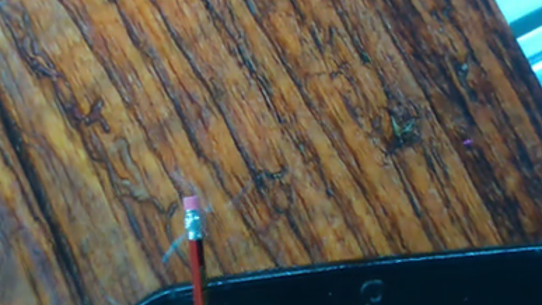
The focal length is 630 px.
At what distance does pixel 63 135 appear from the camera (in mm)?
345

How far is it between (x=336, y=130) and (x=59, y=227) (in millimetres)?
162

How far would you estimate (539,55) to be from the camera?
34.6 centimetres

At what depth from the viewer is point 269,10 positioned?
1.131ft

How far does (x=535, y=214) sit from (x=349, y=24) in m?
0.142

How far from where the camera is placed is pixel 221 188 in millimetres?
345

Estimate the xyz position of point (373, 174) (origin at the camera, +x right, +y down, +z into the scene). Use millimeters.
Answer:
(55, 12, 345)

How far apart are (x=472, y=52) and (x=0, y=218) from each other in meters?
0.273

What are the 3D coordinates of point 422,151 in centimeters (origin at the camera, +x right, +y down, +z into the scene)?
(8.1, 0.0, 34.4)

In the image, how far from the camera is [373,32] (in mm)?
344

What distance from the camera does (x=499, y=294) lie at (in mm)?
331

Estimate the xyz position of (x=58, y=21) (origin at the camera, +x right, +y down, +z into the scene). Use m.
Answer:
(-0.118, -0.072, 0.345)

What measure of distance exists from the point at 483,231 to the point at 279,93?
0.434 ft

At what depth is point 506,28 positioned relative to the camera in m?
0.346

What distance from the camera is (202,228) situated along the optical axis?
1.133 feet

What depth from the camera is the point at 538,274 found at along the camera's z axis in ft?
1.084

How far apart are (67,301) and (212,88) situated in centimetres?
14.2

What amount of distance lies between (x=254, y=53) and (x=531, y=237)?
178 millimetres
